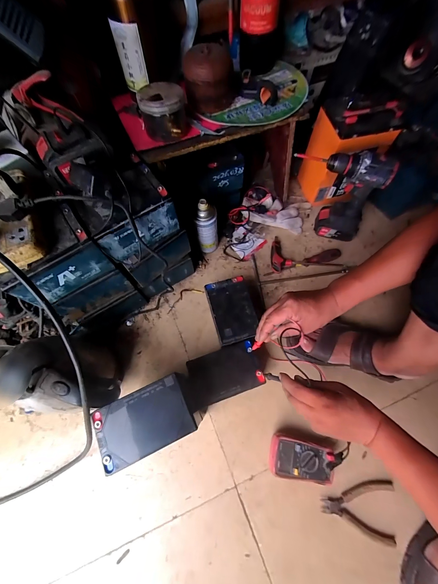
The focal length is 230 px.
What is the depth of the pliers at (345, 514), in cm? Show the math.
Edges: (322, 498), (395, 546)
True size across the line of sight: about 18.3 cm
Size in the image = sqrt((395 - 322)^2 + (546 - 498)^2) = 87 px
Distance from the camera = focal length * true size / size in the image = 230 * 18.3 / 87 = 48.4 cm
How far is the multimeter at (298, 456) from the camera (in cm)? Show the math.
Edges: (269, 451), (334, 463)
True size across the line of sight: about 14.1 cm
Size in the image = sqrt((334 - 269)^2 + (463 - 451)^2) = 66 px
Distance from the camera = focal length * true size / size in the image = 230 * 14.1 / 66 = 49.1 cm
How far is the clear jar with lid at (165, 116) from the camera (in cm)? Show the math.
Edges: (162, 82), (162, 142)
True size across the line of sight: about 11.6 cm
Size in the image = 142 - 82 = 60 px
Distance from the camera = focal length * true size / size in the image = 230 * 11.6 / 60 = 44.5 cm
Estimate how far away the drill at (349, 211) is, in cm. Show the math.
Edges: (297, 156), (393, 157)
True size across the line of sight: about 25.5 cm
Size in the image = sqrt((393 - 297)^2 + (157 - 156)^2) = 96 px
Distance from the camera = focal length * true size / size in the image = 230 * 25.5 / 96 = 61.1 cm
